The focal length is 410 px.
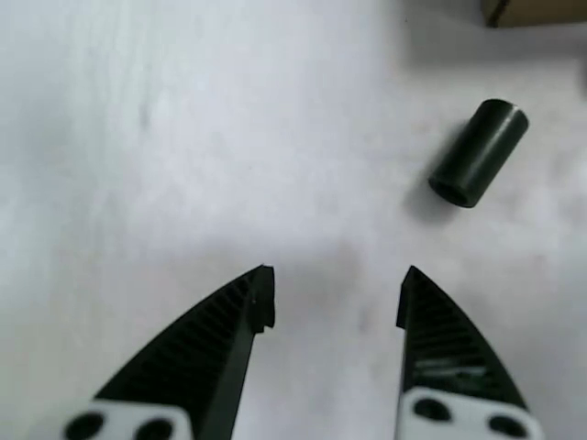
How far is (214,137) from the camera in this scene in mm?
163

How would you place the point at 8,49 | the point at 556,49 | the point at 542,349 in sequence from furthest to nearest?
the point at 8,49 > the point at 556,49 > the point at 542,349

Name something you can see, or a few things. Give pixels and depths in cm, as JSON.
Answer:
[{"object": "black sleeve", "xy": [478, 153], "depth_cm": 13.6}]

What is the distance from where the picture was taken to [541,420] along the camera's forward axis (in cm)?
13.5

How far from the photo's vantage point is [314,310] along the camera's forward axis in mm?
148

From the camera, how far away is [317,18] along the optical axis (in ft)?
0.559

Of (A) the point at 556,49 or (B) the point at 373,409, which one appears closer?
(B) the point at 373,409

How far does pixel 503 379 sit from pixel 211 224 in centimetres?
10.8

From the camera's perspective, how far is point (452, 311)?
10.6 cm

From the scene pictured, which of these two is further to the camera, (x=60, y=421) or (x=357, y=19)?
(x=357, y=19)

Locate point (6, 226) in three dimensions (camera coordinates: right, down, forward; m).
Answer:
(-0.113, 0.003, 0.163)

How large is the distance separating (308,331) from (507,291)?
7.0 cm

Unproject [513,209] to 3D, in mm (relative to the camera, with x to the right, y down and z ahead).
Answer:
(79, -4, 149)

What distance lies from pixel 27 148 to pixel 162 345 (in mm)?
122

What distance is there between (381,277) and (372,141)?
51mm

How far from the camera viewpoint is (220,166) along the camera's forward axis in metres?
0.161

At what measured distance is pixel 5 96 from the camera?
17.5 centimetres

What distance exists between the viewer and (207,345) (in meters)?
0.096
